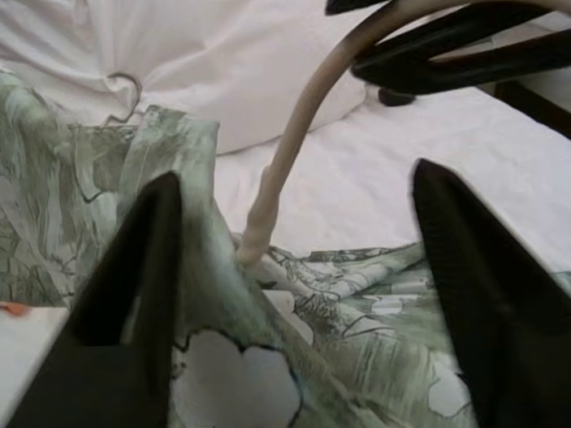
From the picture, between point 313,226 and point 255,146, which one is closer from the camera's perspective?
point 313,226

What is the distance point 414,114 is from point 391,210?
0.281 meters

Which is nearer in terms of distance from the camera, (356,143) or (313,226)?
(313,226)

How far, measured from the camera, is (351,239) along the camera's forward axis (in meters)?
0.560

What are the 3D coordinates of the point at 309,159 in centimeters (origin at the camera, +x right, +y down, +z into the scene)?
(3.0, -7.6, 73.3)

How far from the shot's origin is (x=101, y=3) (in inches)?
29.33

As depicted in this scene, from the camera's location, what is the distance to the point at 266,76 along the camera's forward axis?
77.2 centimetres

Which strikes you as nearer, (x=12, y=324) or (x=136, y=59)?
(x=12, y=324)

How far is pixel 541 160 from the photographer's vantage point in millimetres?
665

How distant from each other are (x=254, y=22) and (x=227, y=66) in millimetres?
81

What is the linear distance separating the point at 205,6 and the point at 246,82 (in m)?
0.127

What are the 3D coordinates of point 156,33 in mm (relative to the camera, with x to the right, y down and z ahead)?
(-191, -265, 756)

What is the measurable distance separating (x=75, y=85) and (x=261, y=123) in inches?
11.42

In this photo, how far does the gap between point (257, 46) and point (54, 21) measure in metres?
0.307

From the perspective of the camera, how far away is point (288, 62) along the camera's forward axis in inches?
30.77

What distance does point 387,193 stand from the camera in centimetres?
62.7

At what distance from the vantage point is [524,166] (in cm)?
65.5

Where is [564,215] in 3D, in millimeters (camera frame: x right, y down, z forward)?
(286, 1, 560)

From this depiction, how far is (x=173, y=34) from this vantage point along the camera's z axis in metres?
0.758

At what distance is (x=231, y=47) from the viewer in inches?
30.23

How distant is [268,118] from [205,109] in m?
0.093
